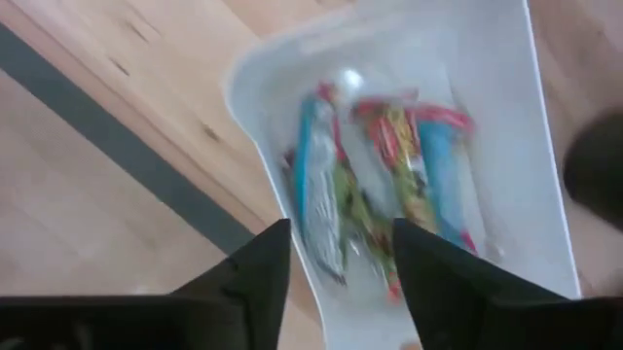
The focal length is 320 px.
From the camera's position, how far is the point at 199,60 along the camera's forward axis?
0.717 ft

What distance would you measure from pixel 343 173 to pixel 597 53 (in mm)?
195

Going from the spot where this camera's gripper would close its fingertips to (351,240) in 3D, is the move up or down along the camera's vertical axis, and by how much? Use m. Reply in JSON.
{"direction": "down", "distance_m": 0.023}

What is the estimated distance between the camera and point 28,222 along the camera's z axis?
244 mm

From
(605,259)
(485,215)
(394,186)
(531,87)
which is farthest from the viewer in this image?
(605,259)

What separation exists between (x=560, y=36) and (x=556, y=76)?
26 millimetres

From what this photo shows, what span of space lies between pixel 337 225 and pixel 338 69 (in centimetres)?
10.5

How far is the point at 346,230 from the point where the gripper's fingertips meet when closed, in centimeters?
9.7

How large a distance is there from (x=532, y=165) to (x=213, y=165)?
0.199 m

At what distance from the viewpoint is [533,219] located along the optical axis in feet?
0.569

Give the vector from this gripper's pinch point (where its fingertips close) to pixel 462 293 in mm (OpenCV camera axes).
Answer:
(21, 6, -44)

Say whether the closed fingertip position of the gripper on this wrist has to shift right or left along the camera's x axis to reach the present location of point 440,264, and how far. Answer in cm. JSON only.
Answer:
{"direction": "right", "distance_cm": 1.9}

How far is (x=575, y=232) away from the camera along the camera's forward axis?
0.242 m

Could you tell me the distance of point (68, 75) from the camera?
0.221 metres

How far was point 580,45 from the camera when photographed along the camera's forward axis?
0.702ft

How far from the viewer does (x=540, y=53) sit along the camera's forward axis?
0.215 m

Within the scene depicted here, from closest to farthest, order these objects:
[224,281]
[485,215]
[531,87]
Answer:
[224,281], [531,87], [485,215]

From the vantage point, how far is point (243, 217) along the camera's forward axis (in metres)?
0.242

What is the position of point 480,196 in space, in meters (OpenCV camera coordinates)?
(0.120, 0.014, 0.226)

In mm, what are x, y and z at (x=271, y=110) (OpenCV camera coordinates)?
(-29, -48, 224)

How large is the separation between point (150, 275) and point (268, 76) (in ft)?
0.598

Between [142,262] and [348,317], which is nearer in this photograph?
[348,317]

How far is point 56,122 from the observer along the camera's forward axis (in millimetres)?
228

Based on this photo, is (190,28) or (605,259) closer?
(190,28)

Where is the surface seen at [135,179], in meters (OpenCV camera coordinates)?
(-0.133, 0.001, 0.236)

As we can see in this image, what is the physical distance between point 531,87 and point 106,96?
260mm

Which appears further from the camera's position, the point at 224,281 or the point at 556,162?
the point at 556,162
